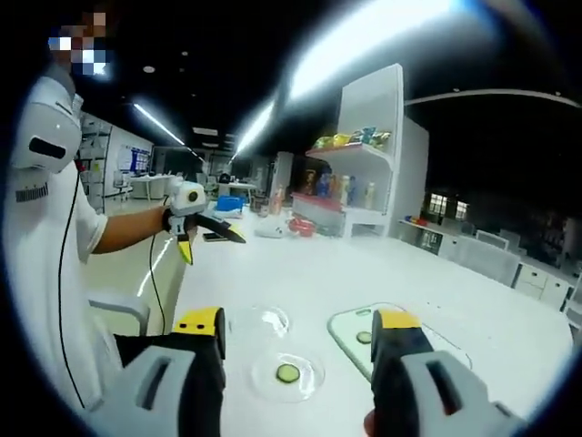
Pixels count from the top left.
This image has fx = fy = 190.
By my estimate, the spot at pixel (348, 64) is 205 centimetres from the camera.
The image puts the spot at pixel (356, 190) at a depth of 134 centimetres.
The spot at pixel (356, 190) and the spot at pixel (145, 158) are 696 centimetres apart.
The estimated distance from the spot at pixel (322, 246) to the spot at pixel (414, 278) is 40 centimetres.
